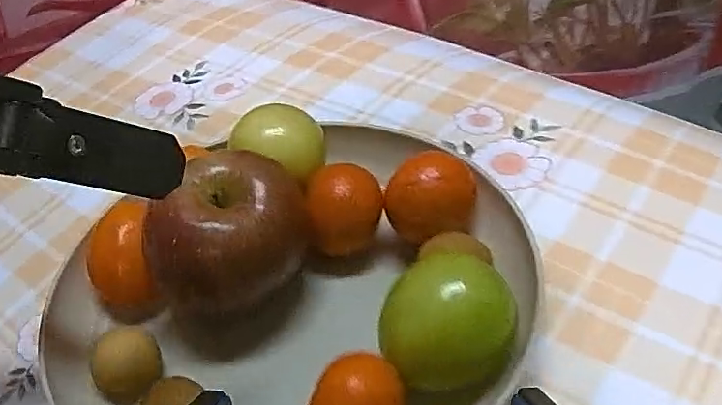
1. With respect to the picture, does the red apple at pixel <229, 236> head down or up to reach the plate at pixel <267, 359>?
down
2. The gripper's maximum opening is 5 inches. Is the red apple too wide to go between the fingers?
no
